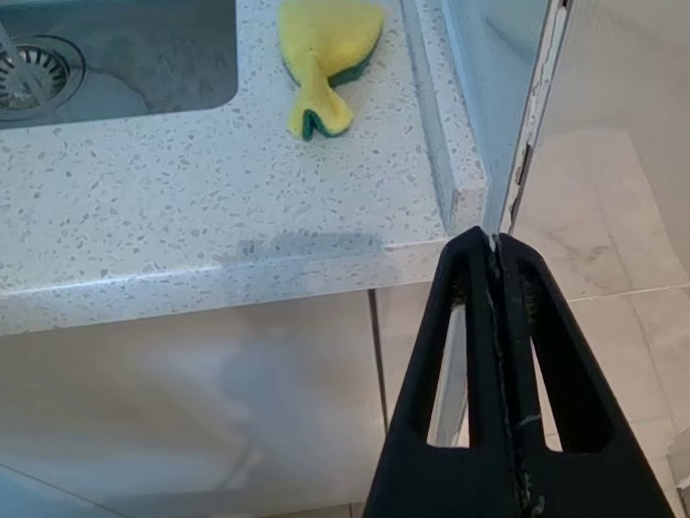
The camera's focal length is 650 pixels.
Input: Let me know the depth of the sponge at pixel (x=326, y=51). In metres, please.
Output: 0.359
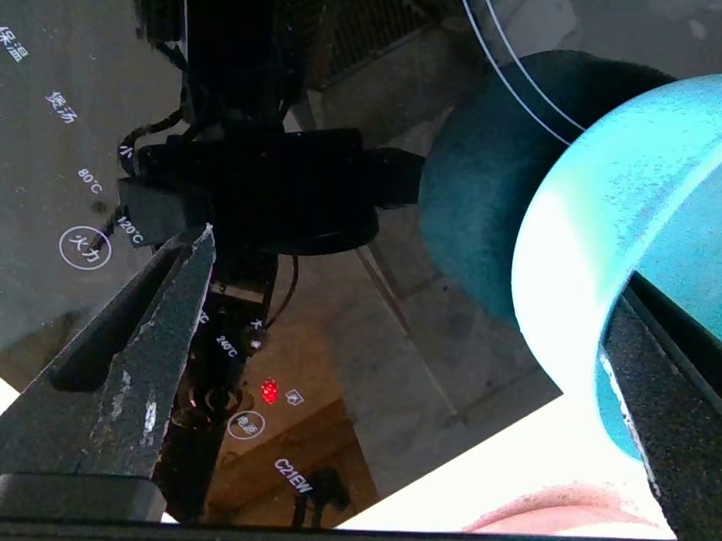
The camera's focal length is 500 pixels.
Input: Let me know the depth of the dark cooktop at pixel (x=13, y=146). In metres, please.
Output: 0.112
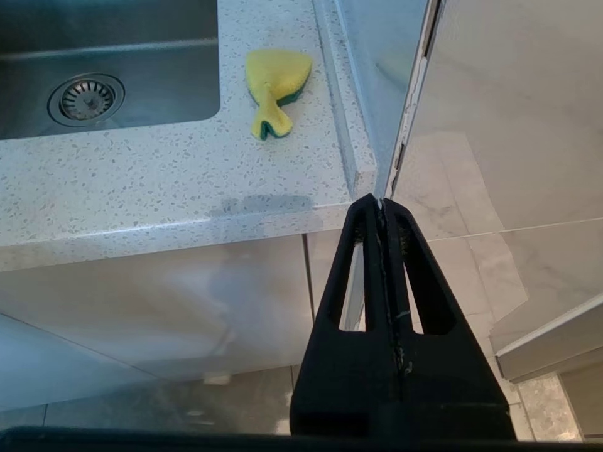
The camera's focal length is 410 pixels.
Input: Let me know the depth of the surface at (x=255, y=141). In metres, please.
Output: 0.348
